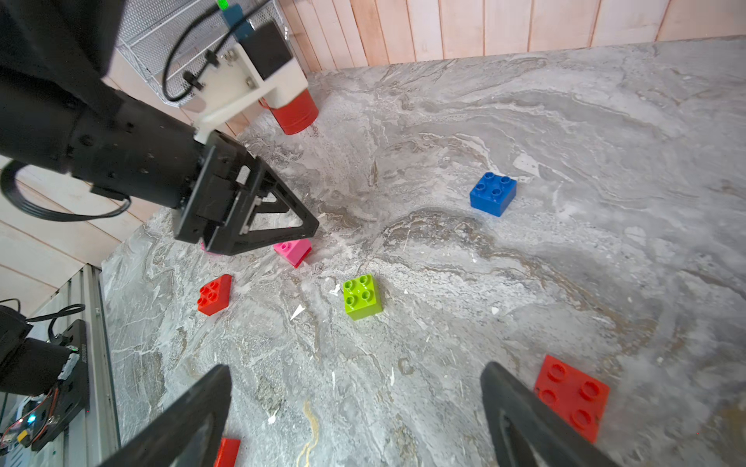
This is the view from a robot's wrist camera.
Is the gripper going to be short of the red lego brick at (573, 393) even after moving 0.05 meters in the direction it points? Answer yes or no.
no
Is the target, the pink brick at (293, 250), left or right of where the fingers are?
left
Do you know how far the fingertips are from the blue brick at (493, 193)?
approx. 22.7 centimeters
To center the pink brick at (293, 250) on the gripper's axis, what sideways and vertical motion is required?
8.4 centimeters left, then 8.0 centimeters down
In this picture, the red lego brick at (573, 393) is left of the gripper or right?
right
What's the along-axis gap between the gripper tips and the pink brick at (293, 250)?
approx. 22.0 centimeters
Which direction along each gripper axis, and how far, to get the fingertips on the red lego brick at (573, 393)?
13.0 centimeters right, then 6.5 centimeters down, then 3.9 centimeters forward
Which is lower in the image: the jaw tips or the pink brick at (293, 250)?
the jaw tips
